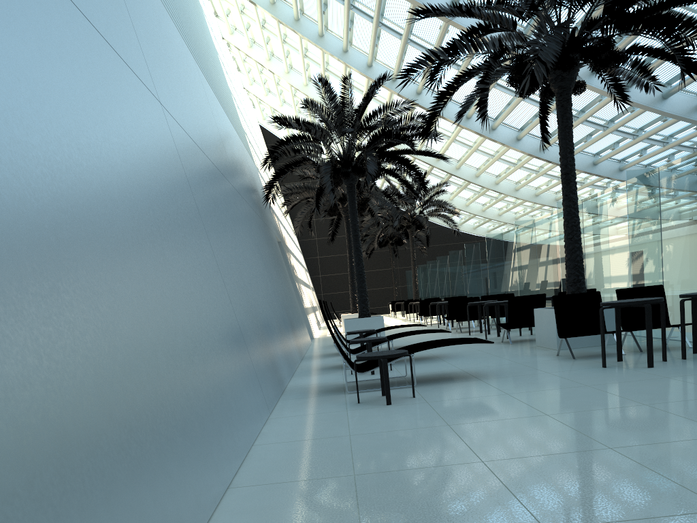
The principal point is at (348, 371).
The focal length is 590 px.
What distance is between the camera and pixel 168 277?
4.00 m

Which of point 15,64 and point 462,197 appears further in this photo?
point 462,197

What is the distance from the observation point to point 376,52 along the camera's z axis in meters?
20.0

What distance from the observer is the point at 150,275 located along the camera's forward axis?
3.60 m

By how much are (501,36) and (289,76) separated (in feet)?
58.1

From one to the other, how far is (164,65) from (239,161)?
6434 millimetres

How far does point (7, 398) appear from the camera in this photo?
5.77ft

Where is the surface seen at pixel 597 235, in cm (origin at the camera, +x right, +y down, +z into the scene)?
(478, -262, 1136)

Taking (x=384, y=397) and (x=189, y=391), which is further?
(x=384, y=397)

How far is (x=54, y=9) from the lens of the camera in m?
3.44

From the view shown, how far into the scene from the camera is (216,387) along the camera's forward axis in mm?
4295

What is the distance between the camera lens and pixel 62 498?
1868 mm

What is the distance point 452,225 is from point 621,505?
2692 cm

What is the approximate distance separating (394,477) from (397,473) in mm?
70

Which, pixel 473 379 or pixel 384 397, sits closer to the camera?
pixel 384 397

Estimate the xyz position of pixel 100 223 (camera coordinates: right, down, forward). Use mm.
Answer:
(-1266, -756, 3029)

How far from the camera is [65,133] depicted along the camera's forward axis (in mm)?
2959

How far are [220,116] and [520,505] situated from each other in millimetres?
11245

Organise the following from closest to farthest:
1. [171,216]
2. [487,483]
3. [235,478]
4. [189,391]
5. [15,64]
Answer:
[15,64]
[487,483]
[189,391]
[235,478]
[171,216]

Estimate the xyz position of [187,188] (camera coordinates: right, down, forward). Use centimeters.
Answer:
(-157, -179, 578)

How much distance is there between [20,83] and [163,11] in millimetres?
7166

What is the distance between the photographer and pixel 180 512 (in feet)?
9.22

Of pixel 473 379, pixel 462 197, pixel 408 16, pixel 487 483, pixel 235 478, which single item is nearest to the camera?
pixel 487 483
